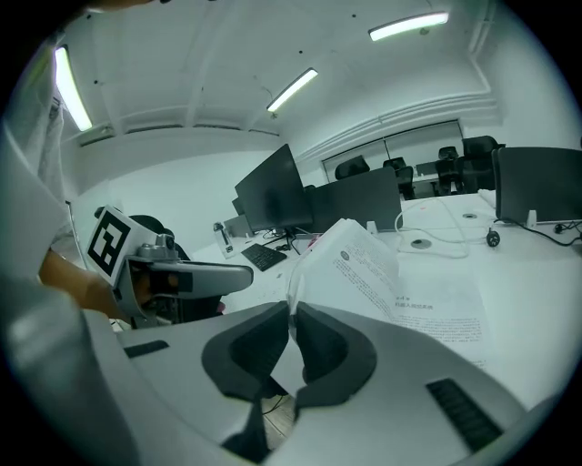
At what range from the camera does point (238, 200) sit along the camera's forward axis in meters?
1.494

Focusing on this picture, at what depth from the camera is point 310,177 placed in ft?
13.084

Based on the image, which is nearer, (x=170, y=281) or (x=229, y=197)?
(x=170, y=281)

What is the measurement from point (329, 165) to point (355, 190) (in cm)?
374.8

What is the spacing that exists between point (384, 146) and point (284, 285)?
3772 mm

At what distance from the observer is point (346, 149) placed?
313.5 cm

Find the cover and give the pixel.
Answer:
[359,265]

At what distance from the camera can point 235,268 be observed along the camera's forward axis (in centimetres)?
13.8

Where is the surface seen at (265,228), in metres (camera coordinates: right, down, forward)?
(-0.185, -0.038, 0.893)

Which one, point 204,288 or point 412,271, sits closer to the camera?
point 204,288

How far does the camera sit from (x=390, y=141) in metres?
2.420

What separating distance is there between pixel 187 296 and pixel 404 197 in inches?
97.23

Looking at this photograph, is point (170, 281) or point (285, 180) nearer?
point (170, 281)

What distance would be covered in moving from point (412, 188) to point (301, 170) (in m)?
3.177

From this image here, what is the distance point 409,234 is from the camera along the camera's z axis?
0.415 metres

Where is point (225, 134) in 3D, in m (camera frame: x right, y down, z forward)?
(-1.672, -2.500, 2.779)

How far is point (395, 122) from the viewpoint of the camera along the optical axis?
194.0 centimetres

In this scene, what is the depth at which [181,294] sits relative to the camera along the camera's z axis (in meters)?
0.105
